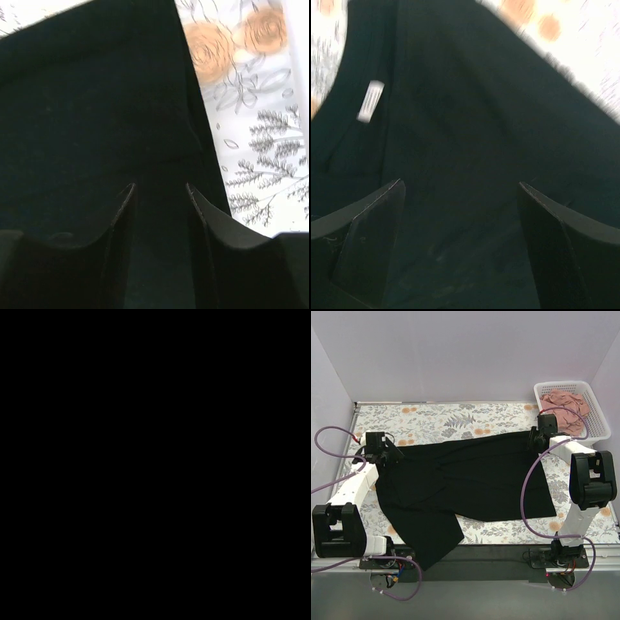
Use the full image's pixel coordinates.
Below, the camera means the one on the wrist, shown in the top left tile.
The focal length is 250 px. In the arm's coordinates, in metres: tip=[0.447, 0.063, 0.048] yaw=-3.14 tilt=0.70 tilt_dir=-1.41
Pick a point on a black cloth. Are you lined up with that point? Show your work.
Black cloth: pixel (66, 109)
Spot straight below the gripper: (166, 176)
Error right in the image ≈ -0.070 m
Error up in the image ≈ 0.046 m
Image right, in the arm's axes = (cos(yaw), sin(yaw)) = (cos(-3.14), sin(-3.14)) = (-1.000, -0.002)
Image up, in the arm's axes = (-sin(yaw), cos(yaw)) = (0.002, -1.000)
Move = error right × image right + error up × image up = -0.070 × (-1.000, -0.002) + 0.046 × (0.002, -1.000) = (0.070, -0.046) m
New position = tip + move = (0.447, 0.063) + (0.070, -0.046) = (0.517, 0.017) m
Distance to move = √(0.070² + (-0.046)²) = 0.084 m
Lined up (within 0.02 m)? 0.084 ≥ 0.02, so no
